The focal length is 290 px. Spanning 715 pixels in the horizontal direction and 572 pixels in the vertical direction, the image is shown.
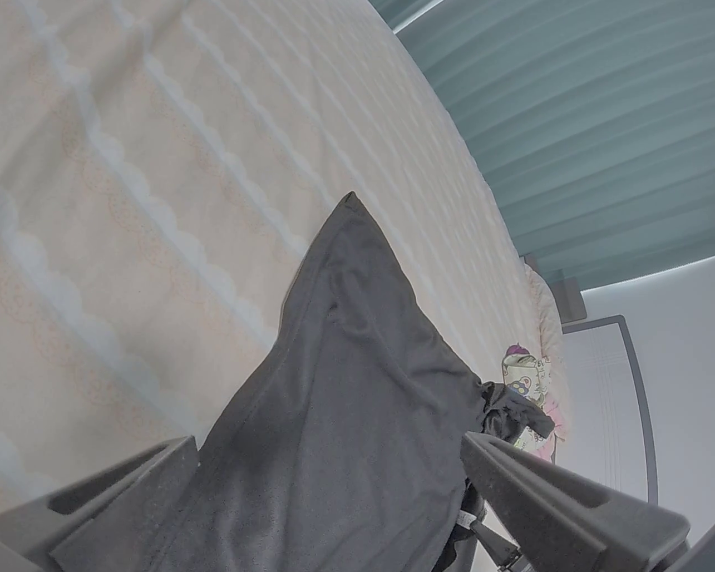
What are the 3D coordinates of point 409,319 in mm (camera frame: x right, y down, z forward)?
(59, 37, 324)

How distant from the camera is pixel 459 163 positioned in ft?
2.759

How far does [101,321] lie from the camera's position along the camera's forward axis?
0.114 meters

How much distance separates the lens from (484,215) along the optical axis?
898 mm

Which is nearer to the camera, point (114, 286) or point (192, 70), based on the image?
point (114, 286)

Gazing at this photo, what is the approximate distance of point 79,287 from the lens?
108mm

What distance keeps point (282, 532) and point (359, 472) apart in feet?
0.284

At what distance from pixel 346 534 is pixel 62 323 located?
247mm

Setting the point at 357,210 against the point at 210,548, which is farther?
the point at 357,210

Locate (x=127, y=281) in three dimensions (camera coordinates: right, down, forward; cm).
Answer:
(-12.6, -0.4, 13.0)

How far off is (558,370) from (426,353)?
953 millimetres

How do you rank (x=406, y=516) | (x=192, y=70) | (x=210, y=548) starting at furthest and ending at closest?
1. (x=406, y=516)
2. (x=192, y=70)
3. (x=210, y=548)

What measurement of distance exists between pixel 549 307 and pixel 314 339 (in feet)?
4.376

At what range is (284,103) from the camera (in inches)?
10.88

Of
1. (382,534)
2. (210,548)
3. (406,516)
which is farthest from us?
(406,516)

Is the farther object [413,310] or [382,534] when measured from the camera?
[413,310]

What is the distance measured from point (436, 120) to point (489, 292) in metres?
0.537

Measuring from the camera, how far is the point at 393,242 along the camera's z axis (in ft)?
1.191

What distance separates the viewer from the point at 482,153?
1388 mm

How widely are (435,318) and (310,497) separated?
0.948ft

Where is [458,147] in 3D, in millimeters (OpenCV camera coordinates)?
(351, -474, 926)

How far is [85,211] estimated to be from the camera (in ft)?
0.384

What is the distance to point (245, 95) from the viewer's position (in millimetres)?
235
